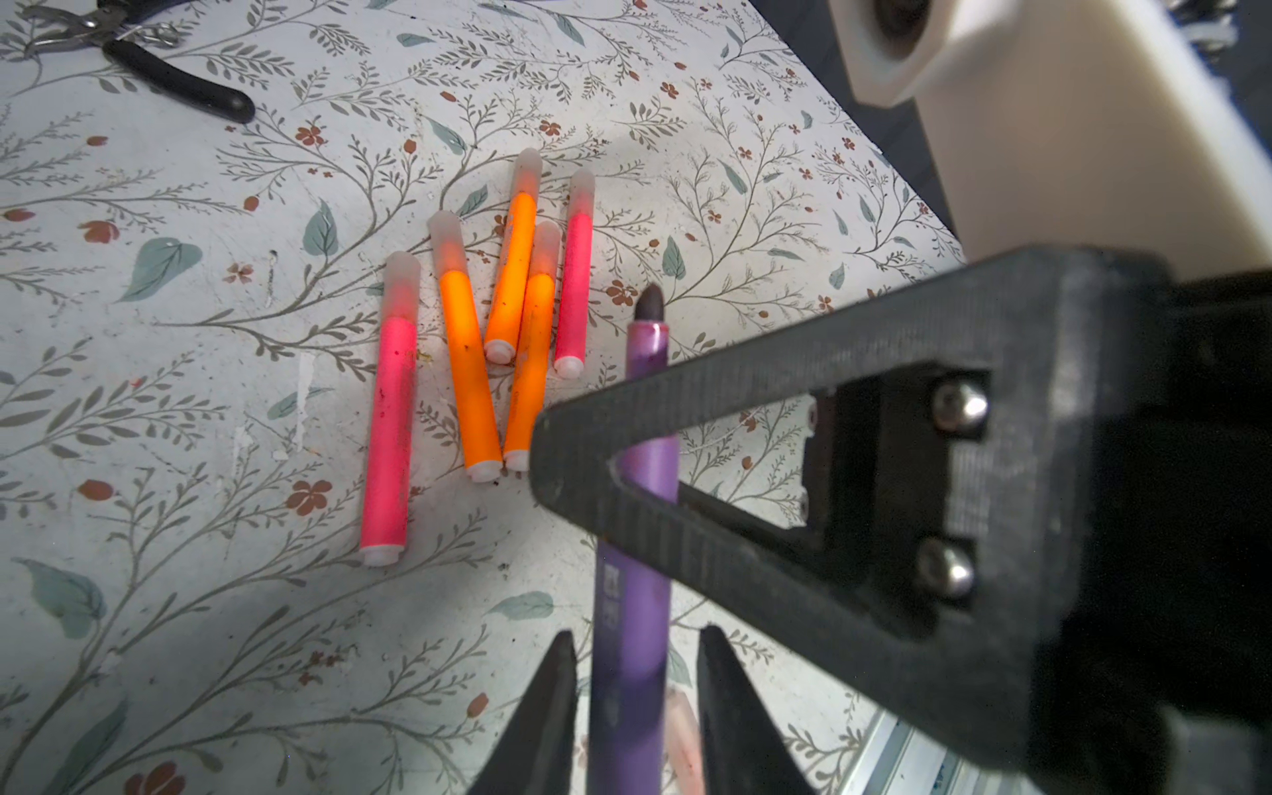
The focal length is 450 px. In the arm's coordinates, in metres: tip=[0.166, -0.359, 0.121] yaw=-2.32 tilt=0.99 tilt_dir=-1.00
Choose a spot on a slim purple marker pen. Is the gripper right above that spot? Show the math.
Slim purple marker pen: pixel (633, 591)
Where the gripper would land: (633, 655)
Offset right in the picture ≈ -0.005 m
Offset up in the picture ≈ 0.011 m
Picture right, in the arm's axes = (cos(yaw), sin(yaw)) = (cos(-2.32), sin(-2.32)) = (-0.681, -0.732)
Picture up, in the arm's axes = (-sin(yaw), cos(yaw)) = (0.732, -0.681)
Move = offset right * picture right + offset up * picture up = -0.005 * (-0.681, -0.732) + 0.011 * (0.732, -0.681) = (0.011, -0.004) m
Goal = tip + move = (0.166, -0.359) + (0.011, -0.004) = (0.177, -0.363) m
Distance to move = sqrt(0.011^2 + (-0.004)^2) = 0.012 m
Lined up (within 0.02 m)? 0.012 < 0.02, so yes
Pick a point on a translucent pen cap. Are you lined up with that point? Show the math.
Translucent pen cap: pixel (444, 224)
Where the gripper would land: (633, 655)
Offset right in the picture ≈ -0.070 m
Offset up in the picture ≈ 0.184 m
Picture right, in the arm's axes = (cos(yaw), sin(yaw)) = (cos(-2.32), sin(-2.32)) = (-0.681, -0.732)
Picture up, in the arm's axes = (-sin(yaw), cos(yaw)) = (0.732, -0.681)
Move = offset right * picture right + offset up * picture up = -0.070 * (-0.681, -0.732) + 0.184 * (0.732, -0.681) = (0.182, -0.074) m
Goal = tip + move = (0.166, -0.359) + (0.182, -0.074) = (0.348, -0.433) m
Distance to move = sqrt(0.182^2 + (-0.074)^2) = 0.196 m
Lined up (within 0.02 m)? 0.196 >= 0.02, so no
